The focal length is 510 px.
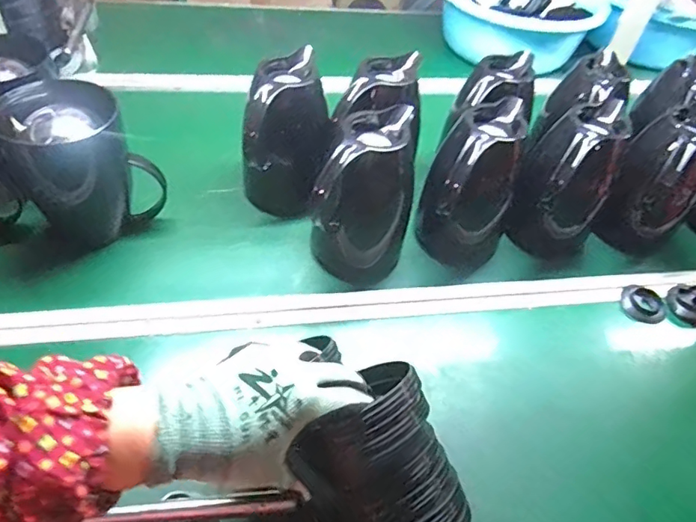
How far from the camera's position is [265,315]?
0.619m

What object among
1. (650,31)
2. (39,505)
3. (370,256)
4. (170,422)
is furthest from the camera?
(650,31)

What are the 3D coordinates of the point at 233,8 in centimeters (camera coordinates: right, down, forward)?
(-24.6, -54.2, 109.1)

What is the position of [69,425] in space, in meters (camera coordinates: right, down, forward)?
(-0.159, 0.094, 0.290)

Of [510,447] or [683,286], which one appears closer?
[510,447]

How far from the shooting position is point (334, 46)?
3.776ft

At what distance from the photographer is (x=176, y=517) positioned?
16.53 inches

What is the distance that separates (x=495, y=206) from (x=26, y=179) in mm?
596

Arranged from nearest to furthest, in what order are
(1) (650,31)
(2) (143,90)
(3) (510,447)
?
(3) (510,447)
(2) (143,90)
(1) (650,31)

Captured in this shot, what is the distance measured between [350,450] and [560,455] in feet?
1.063

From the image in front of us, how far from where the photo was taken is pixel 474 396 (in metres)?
0.598

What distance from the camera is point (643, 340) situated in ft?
2.226

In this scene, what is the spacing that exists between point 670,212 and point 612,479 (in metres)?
0.379

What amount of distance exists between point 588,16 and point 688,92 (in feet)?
1.173

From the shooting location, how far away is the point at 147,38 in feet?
3.436

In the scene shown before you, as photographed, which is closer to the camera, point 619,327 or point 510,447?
point 510,447

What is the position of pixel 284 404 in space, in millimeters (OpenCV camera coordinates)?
(-42, 96, 338)

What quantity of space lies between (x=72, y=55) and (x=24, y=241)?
36.1 centimetres

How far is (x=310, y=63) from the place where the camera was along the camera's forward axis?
67.9cm

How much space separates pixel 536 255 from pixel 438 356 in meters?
0.235

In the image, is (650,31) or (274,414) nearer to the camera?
(274,414)

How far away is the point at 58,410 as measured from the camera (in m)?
0.287

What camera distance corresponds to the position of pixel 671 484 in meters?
0.579
